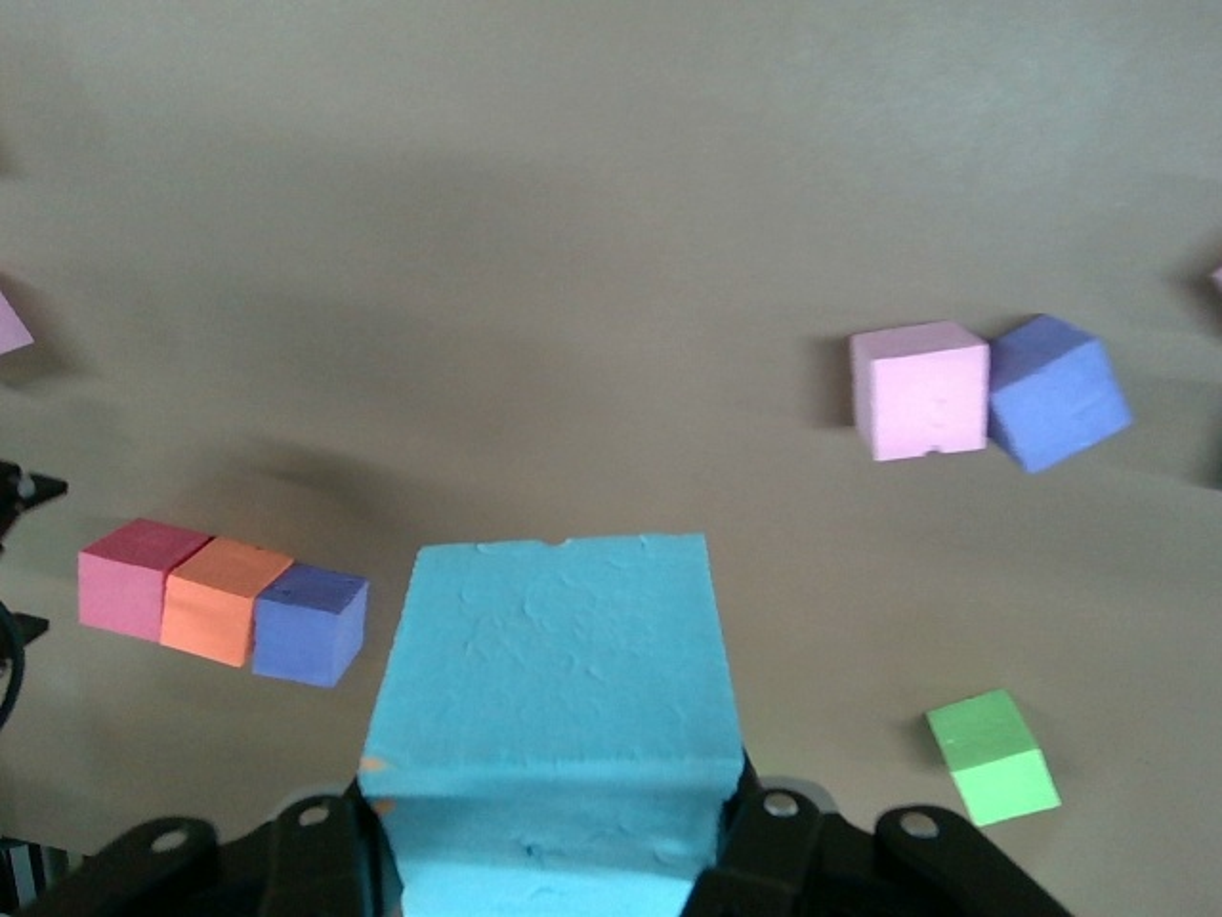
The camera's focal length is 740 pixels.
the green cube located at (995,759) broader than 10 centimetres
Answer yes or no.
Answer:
no
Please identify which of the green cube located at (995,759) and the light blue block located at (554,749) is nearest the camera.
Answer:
the light blue block
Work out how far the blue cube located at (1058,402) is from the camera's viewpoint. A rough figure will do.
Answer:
40 centimetres
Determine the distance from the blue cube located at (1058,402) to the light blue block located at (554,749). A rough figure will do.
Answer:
39 centimetres
